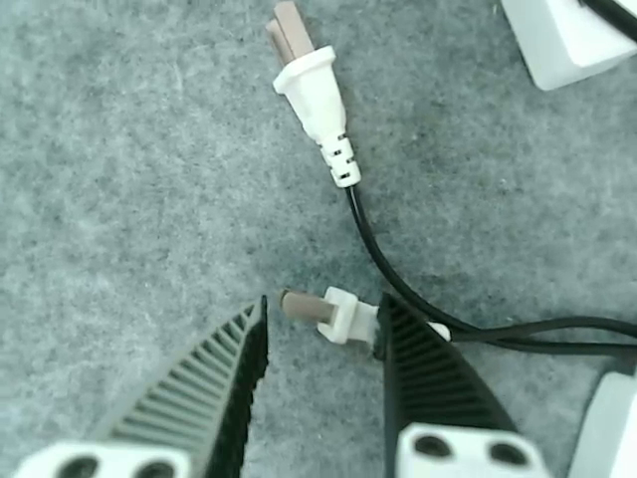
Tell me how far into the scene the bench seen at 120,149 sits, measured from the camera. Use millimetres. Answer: 122 millimetres
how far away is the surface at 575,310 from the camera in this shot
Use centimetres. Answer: 13.8 centimetres
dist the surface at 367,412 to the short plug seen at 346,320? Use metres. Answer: 0.036 metres
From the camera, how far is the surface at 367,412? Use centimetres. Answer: 13.8 centimetres
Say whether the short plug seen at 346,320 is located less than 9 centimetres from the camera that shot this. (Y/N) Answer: N
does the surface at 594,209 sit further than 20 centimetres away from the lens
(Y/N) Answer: N
